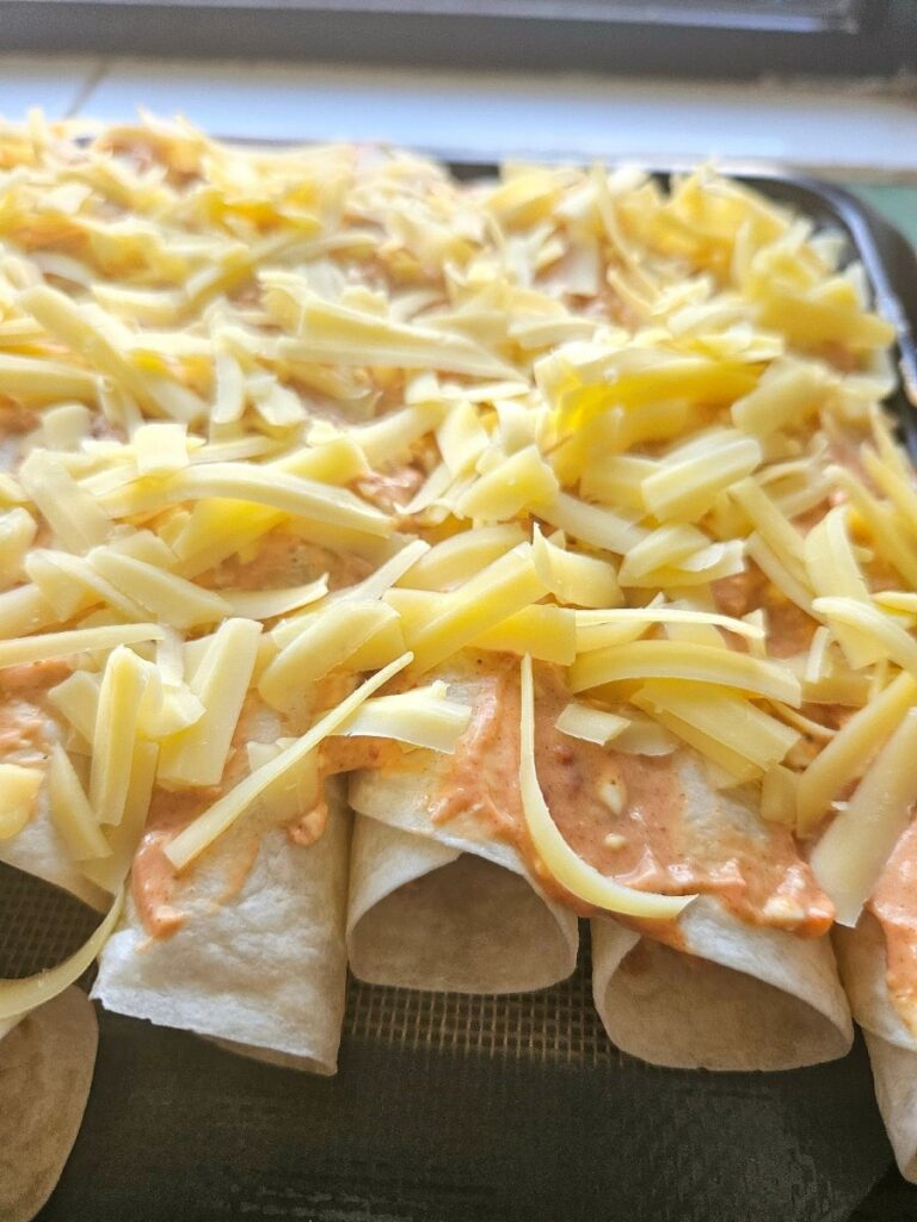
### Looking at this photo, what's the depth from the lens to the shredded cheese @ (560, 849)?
25.1 centimetres

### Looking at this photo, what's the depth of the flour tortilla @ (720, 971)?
27.4 centimetres

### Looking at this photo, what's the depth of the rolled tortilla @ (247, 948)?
25.4 centimetres

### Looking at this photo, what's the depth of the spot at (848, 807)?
26.7 centimetres

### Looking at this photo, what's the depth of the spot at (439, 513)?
29.8 centimetres

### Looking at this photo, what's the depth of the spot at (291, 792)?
26.0 centimetres

